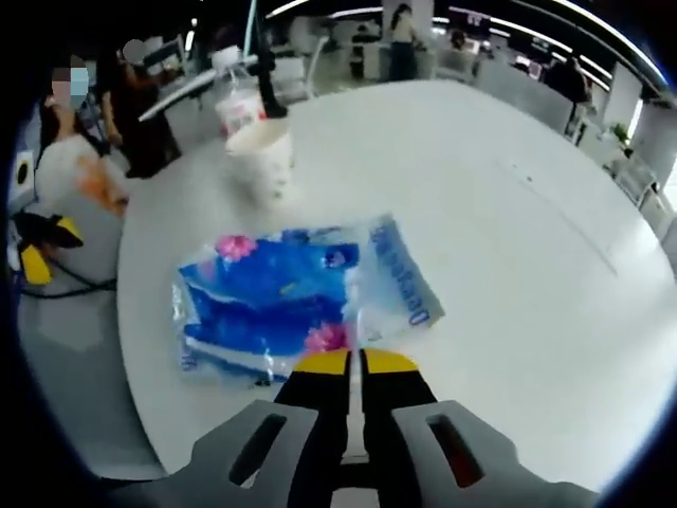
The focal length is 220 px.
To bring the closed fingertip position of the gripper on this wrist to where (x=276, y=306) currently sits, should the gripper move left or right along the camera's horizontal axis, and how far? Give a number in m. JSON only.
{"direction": "left", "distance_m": 0.060}

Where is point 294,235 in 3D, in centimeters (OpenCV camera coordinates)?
(-4.8, -1.2, 19.9)

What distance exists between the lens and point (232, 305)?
5.67 inches

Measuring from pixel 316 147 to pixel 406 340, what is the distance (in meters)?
0.29

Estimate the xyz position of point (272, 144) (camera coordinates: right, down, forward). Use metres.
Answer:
(-0.064, -0.089, 0.170)

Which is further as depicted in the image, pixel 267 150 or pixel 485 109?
pixel 485 109

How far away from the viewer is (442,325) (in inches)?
6.04

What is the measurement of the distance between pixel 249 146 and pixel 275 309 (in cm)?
16.6

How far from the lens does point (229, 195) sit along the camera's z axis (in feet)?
0.85

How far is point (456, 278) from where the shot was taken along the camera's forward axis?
0.577 ft

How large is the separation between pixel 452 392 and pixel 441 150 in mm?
315

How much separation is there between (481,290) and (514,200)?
159 mm

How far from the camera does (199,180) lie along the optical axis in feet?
0.96

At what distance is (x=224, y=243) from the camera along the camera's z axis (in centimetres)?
17.1

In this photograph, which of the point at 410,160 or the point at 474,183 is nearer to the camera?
the point at 474,183

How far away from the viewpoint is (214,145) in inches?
14.55

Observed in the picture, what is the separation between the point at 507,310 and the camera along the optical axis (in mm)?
153

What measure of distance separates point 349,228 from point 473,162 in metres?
0.23

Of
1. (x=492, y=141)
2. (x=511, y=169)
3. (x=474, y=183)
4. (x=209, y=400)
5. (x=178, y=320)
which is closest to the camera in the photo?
(x=209, y=400)

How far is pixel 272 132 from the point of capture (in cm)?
20.1

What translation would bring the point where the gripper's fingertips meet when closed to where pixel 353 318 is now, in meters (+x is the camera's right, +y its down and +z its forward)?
(-0.007, -0.007, 0.025)

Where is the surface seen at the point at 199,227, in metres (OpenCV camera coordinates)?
(-0.180, -0.026, 0.230)

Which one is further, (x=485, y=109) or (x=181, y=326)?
(x=485, y=109)

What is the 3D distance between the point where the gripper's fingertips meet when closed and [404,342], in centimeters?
3.9

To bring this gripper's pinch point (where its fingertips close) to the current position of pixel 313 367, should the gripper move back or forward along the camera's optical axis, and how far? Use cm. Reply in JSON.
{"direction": "back", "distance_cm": 4.3}

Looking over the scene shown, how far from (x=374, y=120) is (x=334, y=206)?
0.25 m

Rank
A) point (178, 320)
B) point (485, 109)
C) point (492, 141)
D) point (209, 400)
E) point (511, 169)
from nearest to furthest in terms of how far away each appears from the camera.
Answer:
point (209, 400)
point (178, 320)
point (511, 169)
point (492, 141)
point (485, 109)
